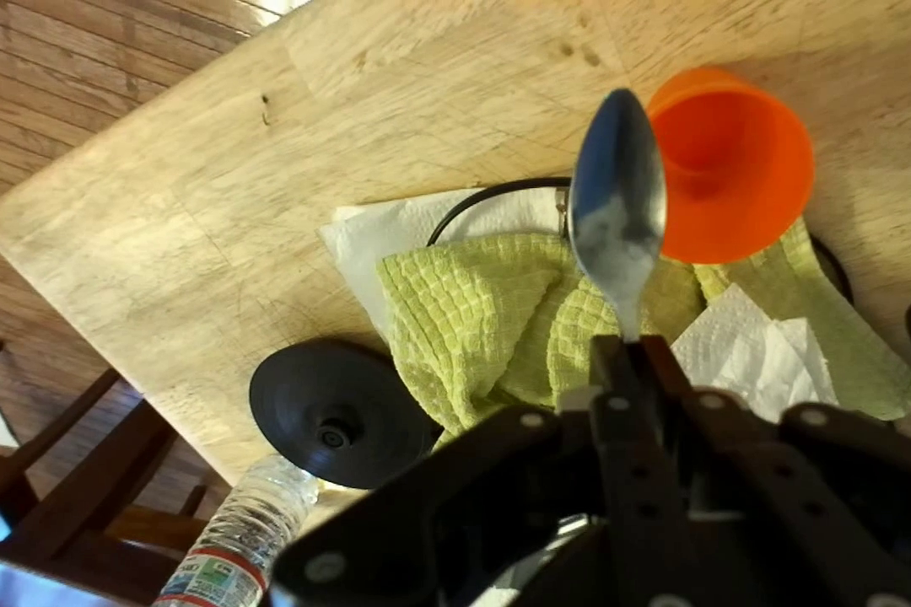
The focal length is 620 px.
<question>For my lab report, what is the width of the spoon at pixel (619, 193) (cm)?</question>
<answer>around 2.4 centimeters</answer>
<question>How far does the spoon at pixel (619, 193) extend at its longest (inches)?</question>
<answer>around 2.1 inches</answer>
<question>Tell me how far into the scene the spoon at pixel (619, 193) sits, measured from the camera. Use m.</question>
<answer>around 0.151 meters</answer>
